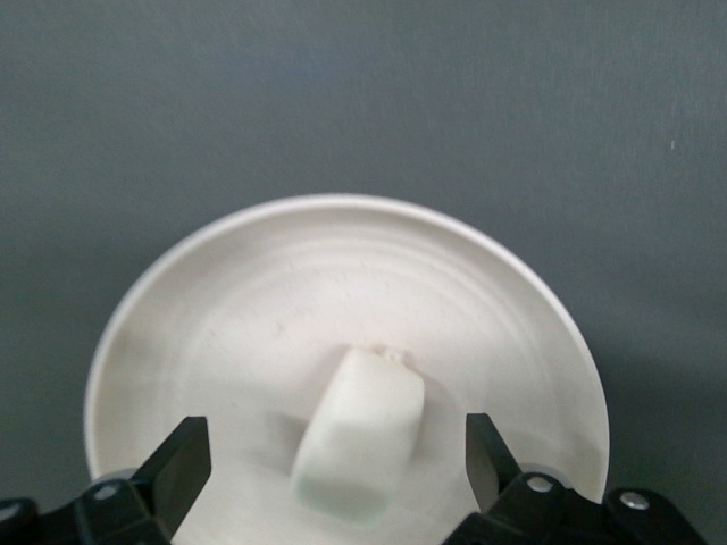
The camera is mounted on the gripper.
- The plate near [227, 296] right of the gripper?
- No.
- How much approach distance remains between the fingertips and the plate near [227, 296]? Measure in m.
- Close to 0.023 metres.
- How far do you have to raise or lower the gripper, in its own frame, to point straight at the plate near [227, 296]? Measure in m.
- The gripper should go 0.052 metres up.
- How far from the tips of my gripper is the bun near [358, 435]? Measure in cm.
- Distance is 0.8 centimetres.
